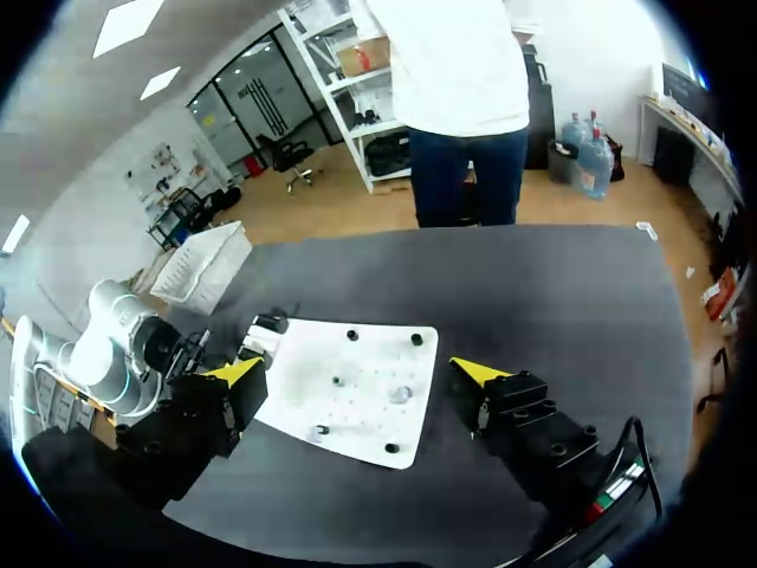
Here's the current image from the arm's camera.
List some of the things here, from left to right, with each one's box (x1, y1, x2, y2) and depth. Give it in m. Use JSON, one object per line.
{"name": "white plastic basket", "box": [151, 221, 252, 316], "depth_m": 0.657}
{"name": "white plastic board", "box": [244, 320, 439, 469], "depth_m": 0.254}
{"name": "black office chair", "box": [257, 135, 313, 195], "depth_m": 2.460}
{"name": "white metal shelf", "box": [349, 120, 405, 138], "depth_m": 1.600}

